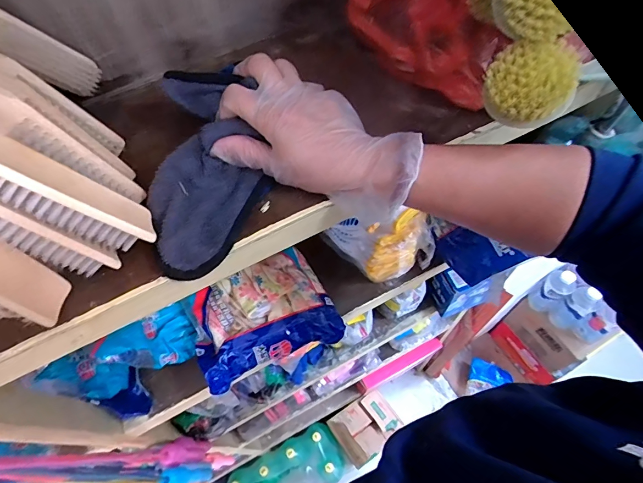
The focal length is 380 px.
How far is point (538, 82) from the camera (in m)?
0.235
